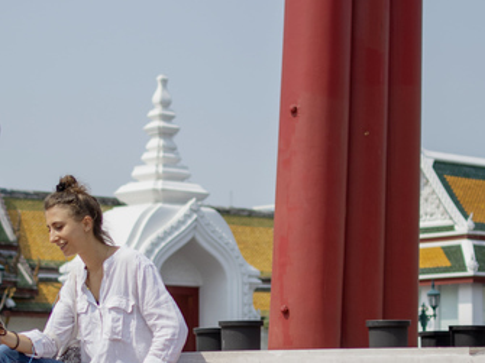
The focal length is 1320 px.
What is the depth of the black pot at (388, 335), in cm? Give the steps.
Edge pixels: (365, 324), (410, 324)
True size: about 20.9 cm
Size in the image = 410 - 365 = 45 px
Distance from the camera = focal length * true size / size in the image = 1320 * 20.9 / 45 = 613.1 cm
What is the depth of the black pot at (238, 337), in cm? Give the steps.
Edge pixels: (218, 325), (263, 325)
True size: about 23.8 cm
Size in the image = 263 - 218 = 45 px
Distance from the camera = focal length * true size / size in the image = 1320 * 23.8 / 45 = 698.1 cm
